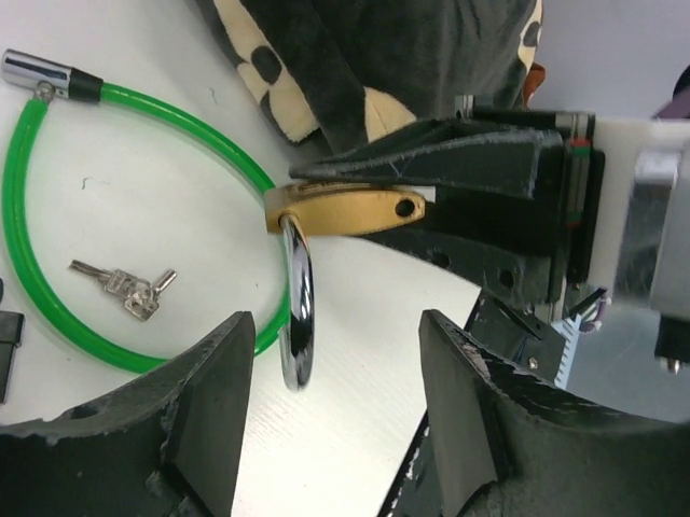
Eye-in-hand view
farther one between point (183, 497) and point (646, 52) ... Point (646, 52).
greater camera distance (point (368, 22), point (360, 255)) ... Point (360, 255).
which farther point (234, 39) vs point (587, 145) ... Point (234, 39).
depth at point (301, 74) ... 321 mm.
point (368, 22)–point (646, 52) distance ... 493 mm.
